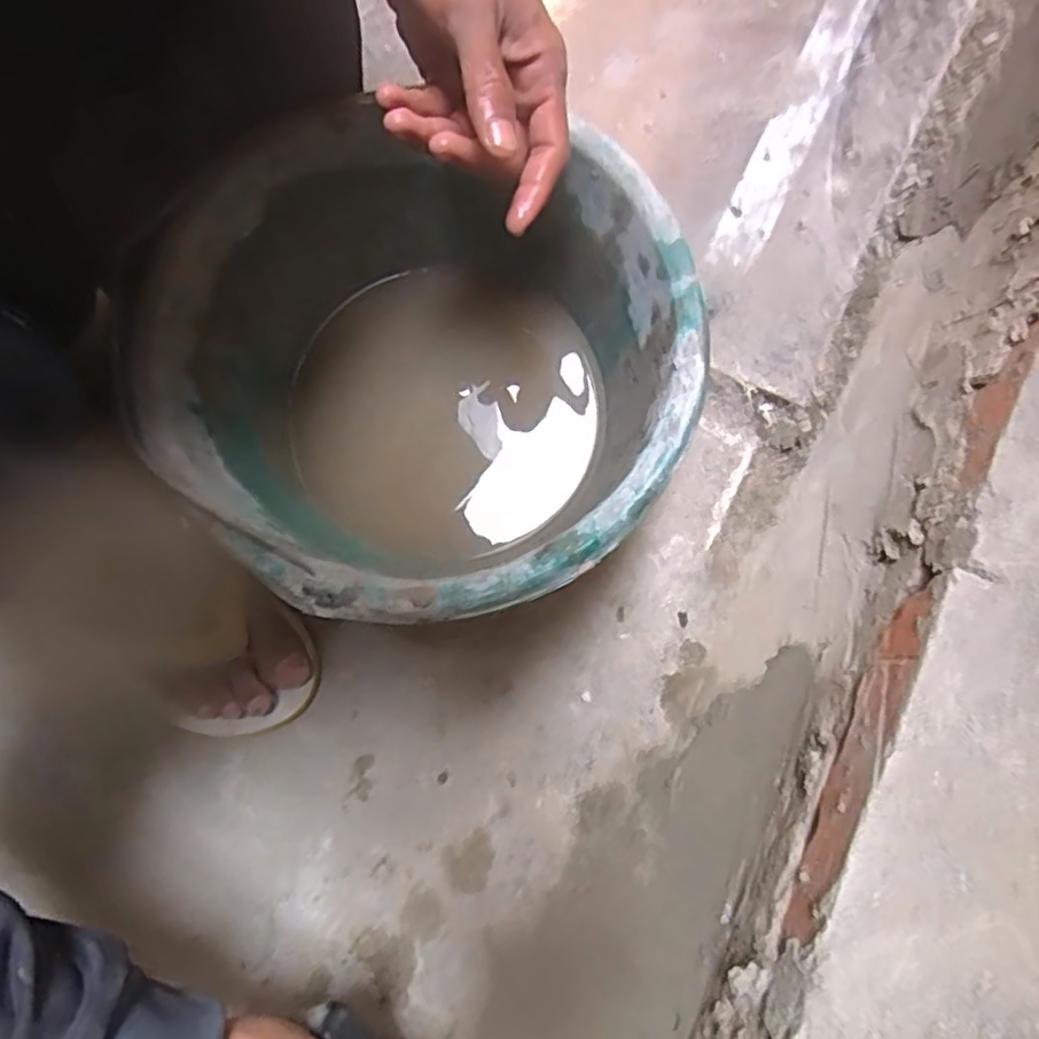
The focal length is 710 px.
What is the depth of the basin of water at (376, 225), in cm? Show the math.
Endpoints: (115, 355), (710, 355)
Actual span ~ 32.8 cm
Span in the image = 710 - 115 = 595 px
Depth = focal length * actual span / span in the image = 710 * 32.8 / 595 = 39.1 cm
